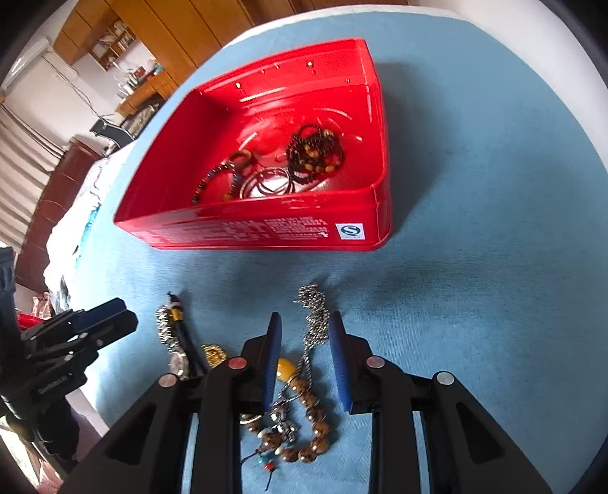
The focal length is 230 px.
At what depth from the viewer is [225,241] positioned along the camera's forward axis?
0.167 metres

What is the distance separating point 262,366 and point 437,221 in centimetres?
13.8

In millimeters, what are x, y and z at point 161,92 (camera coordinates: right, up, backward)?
(-1587, 1872, -1738)

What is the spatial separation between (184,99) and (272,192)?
0.203 metres

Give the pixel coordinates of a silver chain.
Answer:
(315,326)

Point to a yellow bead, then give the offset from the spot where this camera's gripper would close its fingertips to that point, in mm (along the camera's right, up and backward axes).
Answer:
(286,370), offset (-12, -29, 0)

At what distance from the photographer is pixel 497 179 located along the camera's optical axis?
0.431 ft

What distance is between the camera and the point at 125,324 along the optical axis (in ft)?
0.431

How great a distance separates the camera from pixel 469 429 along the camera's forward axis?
4.1 cm

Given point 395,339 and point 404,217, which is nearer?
point 395,339

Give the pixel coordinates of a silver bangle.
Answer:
(265, 182)

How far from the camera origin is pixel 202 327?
6.49 inches

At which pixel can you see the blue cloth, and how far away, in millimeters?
(474, 266), 120 millimeters

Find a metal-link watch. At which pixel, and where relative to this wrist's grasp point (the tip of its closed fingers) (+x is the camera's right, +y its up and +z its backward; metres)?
(171, 334), offset (-0.113, -0.026, -0.038)

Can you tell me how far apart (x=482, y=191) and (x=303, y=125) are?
0.583 ft

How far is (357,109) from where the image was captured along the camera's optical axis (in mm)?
199

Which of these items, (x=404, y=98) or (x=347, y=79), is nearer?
(x=404, y=98)

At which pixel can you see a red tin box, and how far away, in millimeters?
(265, 231), 144 millimeters

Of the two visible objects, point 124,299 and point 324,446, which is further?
point 124,299

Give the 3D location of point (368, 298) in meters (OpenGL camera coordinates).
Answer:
(0.039, -0.023, -0.136)

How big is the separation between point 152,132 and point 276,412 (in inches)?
22.63

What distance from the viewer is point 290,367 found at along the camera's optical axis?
130 mm

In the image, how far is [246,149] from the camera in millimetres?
226
